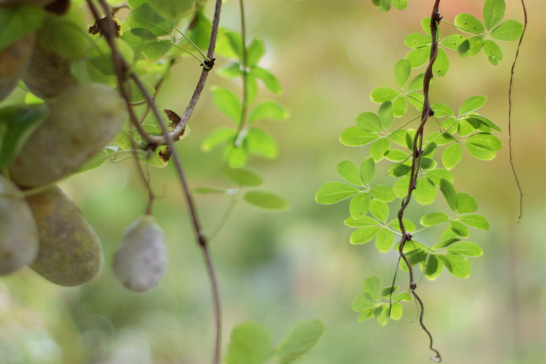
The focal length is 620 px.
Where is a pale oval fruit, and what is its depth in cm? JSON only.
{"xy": [69, 135], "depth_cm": 35.2}
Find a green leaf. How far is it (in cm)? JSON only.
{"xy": [335, 192], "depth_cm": 55.9}
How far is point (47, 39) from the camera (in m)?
0.378
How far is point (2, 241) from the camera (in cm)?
33.4
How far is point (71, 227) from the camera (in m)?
0.389
